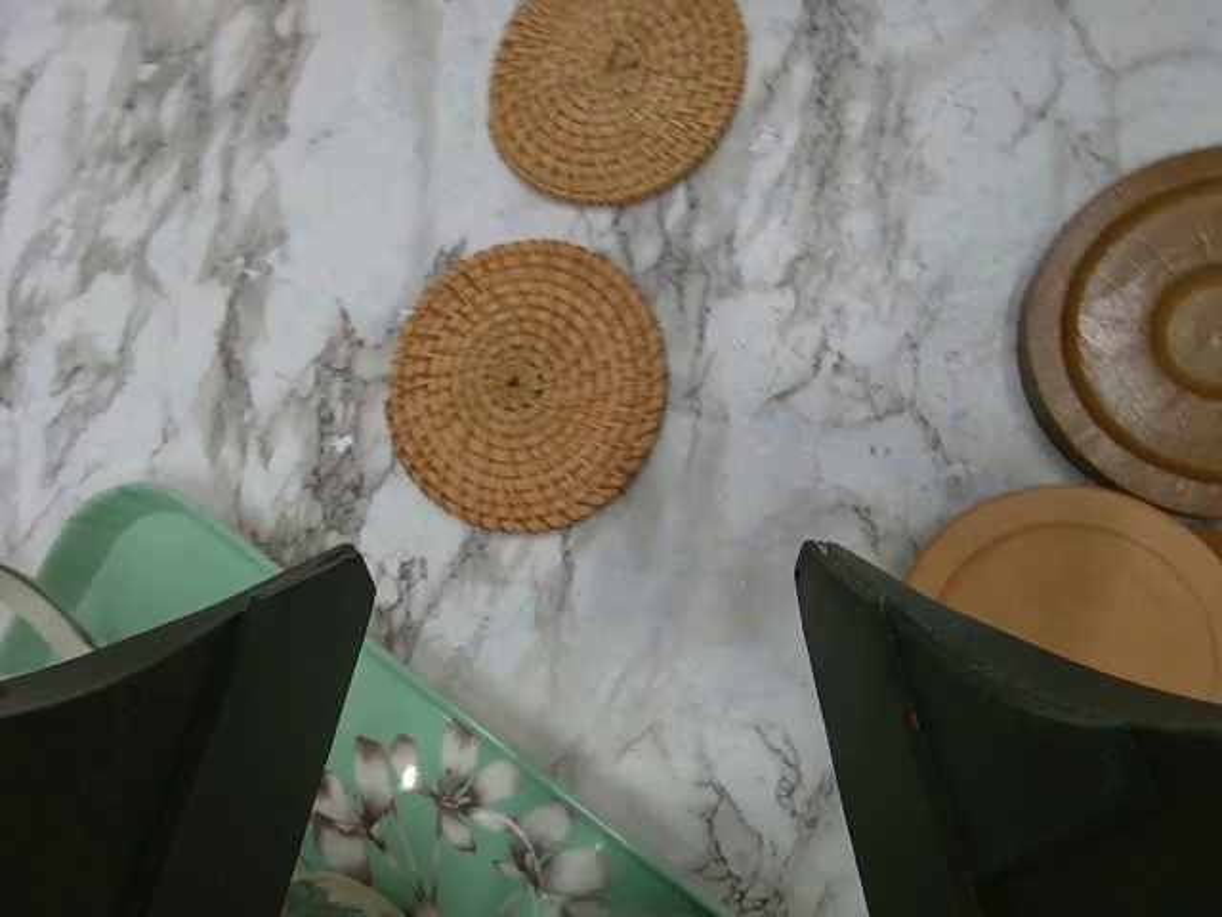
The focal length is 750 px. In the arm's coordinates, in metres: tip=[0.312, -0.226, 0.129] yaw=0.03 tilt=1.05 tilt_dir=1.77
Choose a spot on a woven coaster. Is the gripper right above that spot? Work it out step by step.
Woven coaster: at (613, 94)
Spot straight below the gripper: (685, 569)
Offset right in the picture ≈ -0.020 m
Offset up in the picture ≈ 0.171 m
Picture right, in the arm's axes = (cos(yaw), sin(yaw)) = (cos(0.03), sin(0.03)) = (1.000, 0.030)
Picture up, in the arm's axes = (-sin(yaw), cos(yaw)) = (-0.030, 1.000)
Move = offset right * picture right + offset up * picture up = -0.020 * (1.000, 0.030) + 0.171 * (-0.030, 1.000) = (-0.025, 0.170) m
Target = tip + move = (0.312, -0.226) + (-0.025, 0.170) = (0.287, -0.056) m
Length of the move = sqrt((-0.025)^2 + 0.170^2) = 0.172 m
Lined up (within 0.02 m)? 0.172 >= 0.02, so no
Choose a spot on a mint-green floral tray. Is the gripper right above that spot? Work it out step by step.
Mint-green floral tray: at (430, 812)
Spot straight below the gripper: (685, 569)
Offset right in the picture ≈ -0.093 m
Offset up in the picture ≈ -0.085 m
Picture right, in the arm's axes = (cos(yaw), sin(yaw)) = (cos(0.03), sin(0.03)) = (1.000, 0.030)
Picture up, in the arm's axes = (-sin(yaw), cos(yaw)) = (-0.030, 1.000)
Move = offset right * picture right + offset up * picture up = -0.093 * (1.000, 0.030) + (-0.085) * (-0.030, 1.000) = (-0.090, -0.088) m
Target = tip + move = (0.312, -0.226) + (-0.090, -0.088) = (0.222, -0.314) m
Length of the move = sqrt((-0.090)^2 + (-0.088)^2) = 0.126 m
Lined up (within 0.02 m)? 0.126 >= 0.02, so no
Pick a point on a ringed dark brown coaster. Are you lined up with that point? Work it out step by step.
Ringed dark brown coaster: at (1121, 306)
Spot straight below the gripper: (685, 569)
Offset right in the picture ≈ 0.135 m
Offset up in the picture ≈ 0.077 m
Picture right, in the arm's axes = (cos(yaw), sin(yaw)) = (cos(0.03), sin(0.03)) = (1.000, 0.030)
Picture up, in the arm's axes = (-sin(yaw), cos(yaw)) = (-0.030, 1.000)
Move = offset right * picture right + offset up * picture up = 0.135 * (1.000, 0.030) + 0.077 * (-0.030, 1.000) = (0.133, 0.081) m
Target = tip + move = (0.312, -0.226) + (0.133, 0.081) = (0.445, -0.145) m
Length of the move = sqrt(0.133^2 + 0.081^2) = 0.156 m
Lined up (within 0.02 m)? 0.156 >= 0.02, so no
